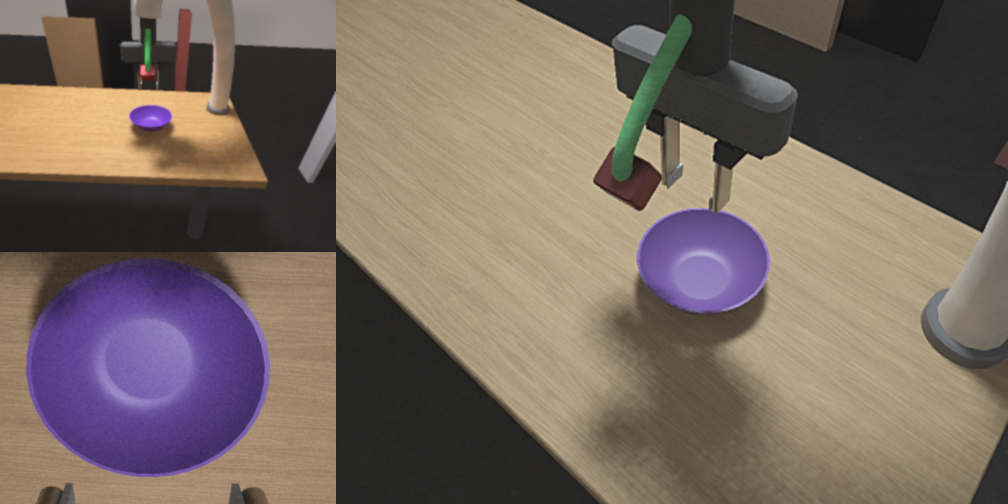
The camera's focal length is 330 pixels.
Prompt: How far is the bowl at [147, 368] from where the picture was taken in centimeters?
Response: 23.8

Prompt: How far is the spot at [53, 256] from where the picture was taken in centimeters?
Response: 20.6

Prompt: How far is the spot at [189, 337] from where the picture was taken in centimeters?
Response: 22.8

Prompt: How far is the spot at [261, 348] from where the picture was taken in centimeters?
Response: 19.2

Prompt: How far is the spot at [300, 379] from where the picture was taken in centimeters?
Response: 25.0

